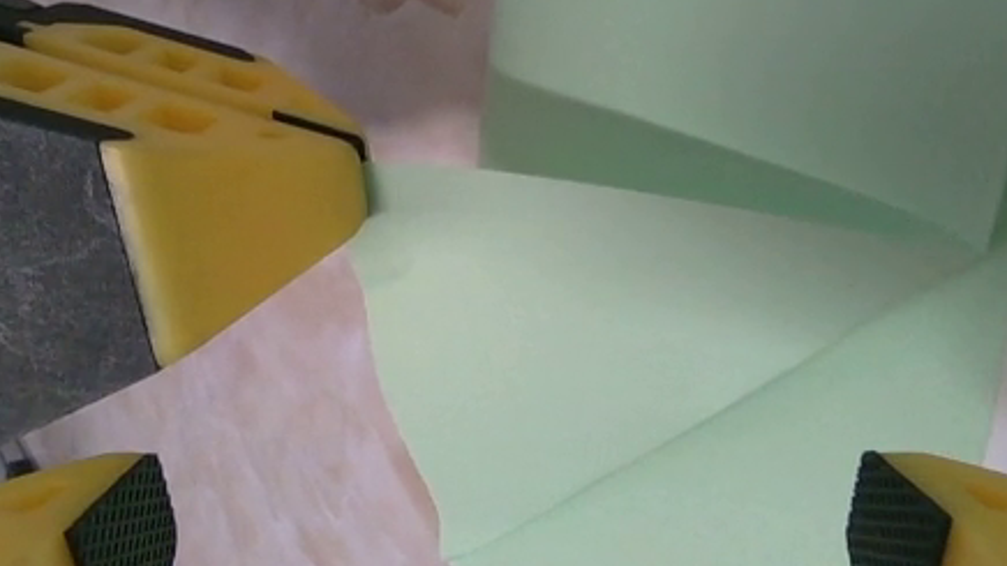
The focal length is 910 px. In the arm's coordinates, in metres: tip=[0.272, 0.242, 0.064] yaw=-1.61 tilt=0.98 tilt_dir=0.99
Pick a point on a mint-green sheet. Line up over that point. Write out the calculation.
Mint-green sheet: at (742, 271)
Going straight down, the gripper lands at: (809, 407)
Error right in the picture ~ -0.011 m
Error up in the picture ~ 0.018 m
Picture right, in the arm's axes = (cos(yaw), sin(yaw)) = (cos(-1.61), sin(-1.61)) = (-0.039, -0.999)
Picture up, in the arm's axes = (-sin(yaw), cos(yaw)) = (0.999, -0.039)
Move = error right * picture right + error up * picture up = -0.011 * (-0.039, -0.999) + 0.018 * (0.999, -0.039) = (0.018, 0.010) m
Target = tip + move = (0.272, 0.242) + (0.018, 0.010) = (0.290, 0.252) m
Length of the move = sqrt(0.018**2 + 0.010**2) = 0.021 m
Lined up before moving (within 0.02 m)? 0.021 >= 0.02, so no
